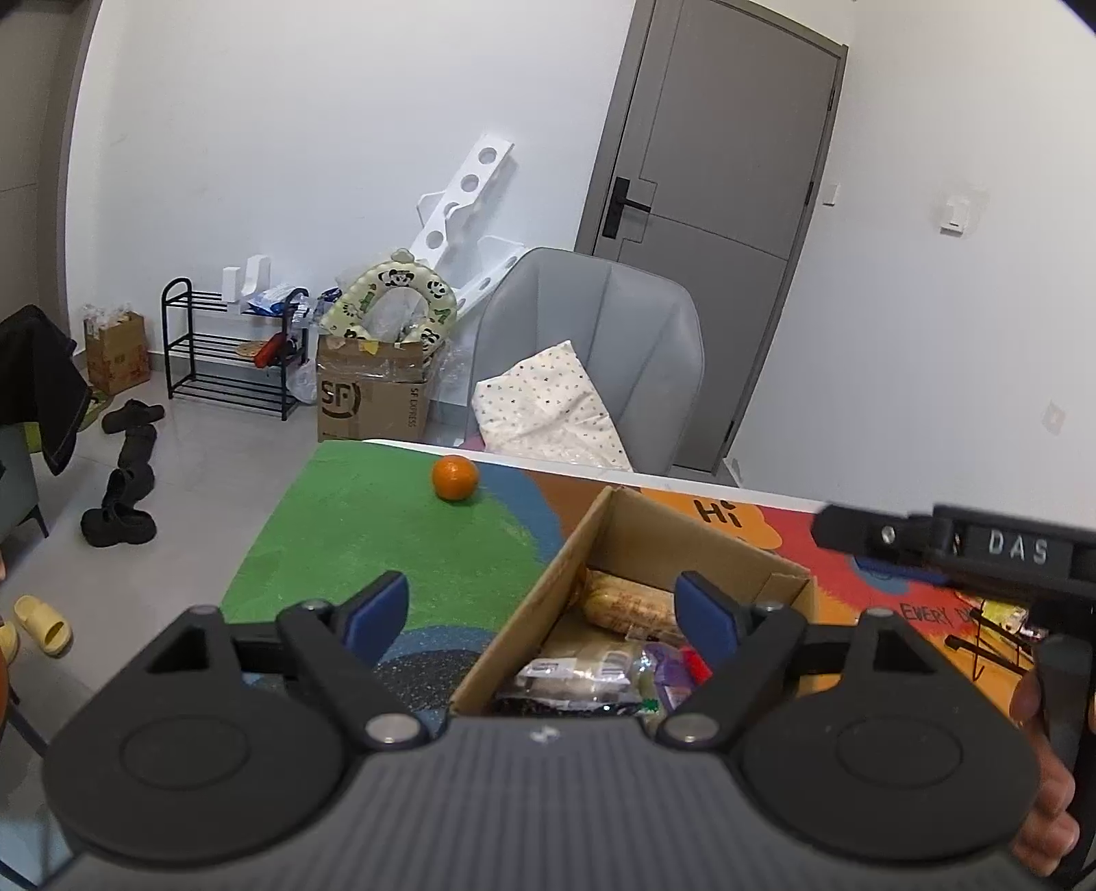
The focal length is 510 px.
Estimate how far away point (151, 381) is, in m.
1.883
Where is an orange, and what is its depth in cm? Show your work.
Pixel: (453, 478)
Edge pixels: (431, 479), (479, 479)
Span in pixels = 479 − 431 = 48 px
Real span ≈ 4.4 cm
Depth = focal length × real span ÷ span in pixels = 510 × 4.4 ÷ 48 = 46.8 cm
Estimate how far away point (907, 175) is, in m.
1.105
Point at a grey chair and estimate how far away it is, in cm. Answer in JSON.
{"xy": [616, 321], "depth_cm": 107.0}
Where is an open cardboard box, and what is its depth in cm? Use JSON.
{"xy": [692, 541], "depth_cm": 33.4}
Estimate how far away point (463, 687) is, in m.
0.188
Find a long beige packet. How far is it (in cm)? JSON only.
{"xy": [627, 604], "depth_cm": 32.9}
